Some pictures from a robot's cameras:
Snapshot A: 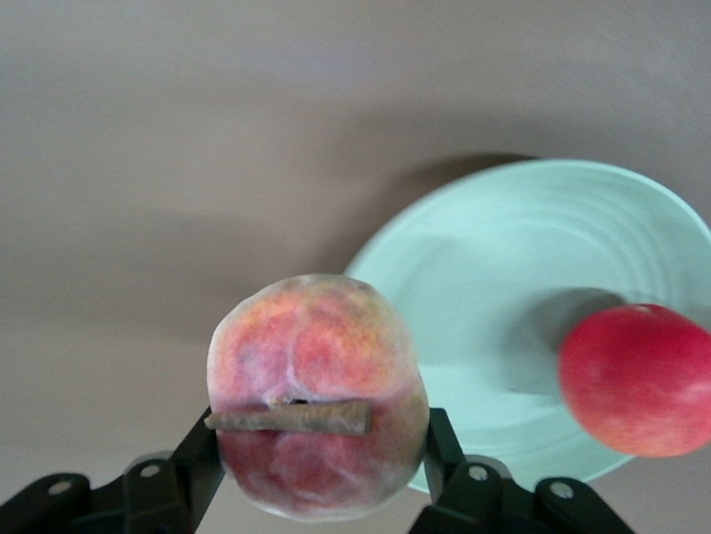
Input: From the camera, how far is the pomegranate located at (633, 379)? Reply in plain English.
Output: Maybe 20.1 centimeters.
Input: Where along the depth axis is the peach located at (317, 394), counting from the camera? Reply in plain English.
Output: 11.5 centimeters.
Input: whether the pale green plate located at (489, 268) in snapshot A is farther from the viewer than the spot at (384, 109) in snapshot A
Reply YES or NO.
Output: YES
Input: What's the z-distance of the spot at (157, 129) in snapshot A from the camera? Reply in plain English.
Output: Approximately 20.8 centimeters.
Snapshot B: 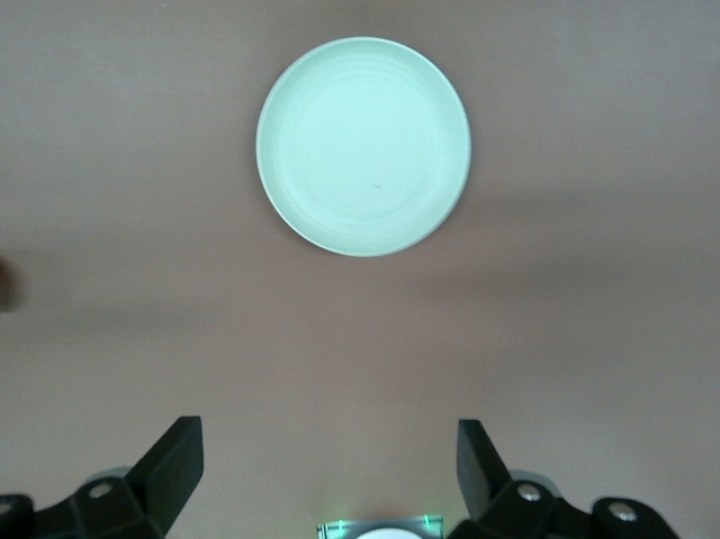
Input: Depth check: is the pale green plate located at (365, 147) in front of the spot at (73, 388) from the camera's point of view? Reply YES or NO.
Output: YES
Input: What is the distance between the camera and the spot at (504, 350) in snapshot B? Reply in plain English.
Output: 57.0 centimeters from the camera.
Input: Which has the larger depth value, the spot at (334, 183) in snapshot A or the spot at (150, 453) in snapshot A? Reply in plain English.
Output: The spot at (150, 453) in snapshot A is further away.
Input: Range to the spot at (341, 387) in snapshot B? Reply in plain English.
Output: 58.1 centimeters from the camera.
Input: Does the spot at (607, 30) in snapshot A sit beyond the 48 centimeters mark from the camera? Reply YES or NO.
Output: NO
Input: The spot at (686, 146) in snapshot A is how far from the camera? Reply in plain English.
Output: About 22.1 centimeters from the camera.
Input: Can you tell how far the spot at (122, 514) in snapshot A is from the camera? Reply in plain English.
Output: Roughly 10.0 centimeters from the viewpoint.
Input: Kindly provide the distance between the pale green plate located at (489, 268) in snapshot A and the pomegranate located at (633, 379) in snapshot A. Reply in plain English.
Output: The distance is about 8.7 centimeters.
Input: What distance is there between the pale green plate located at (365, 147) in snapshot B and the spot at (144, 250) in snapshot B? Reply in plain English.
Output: Roughly 28.6 centimeters.
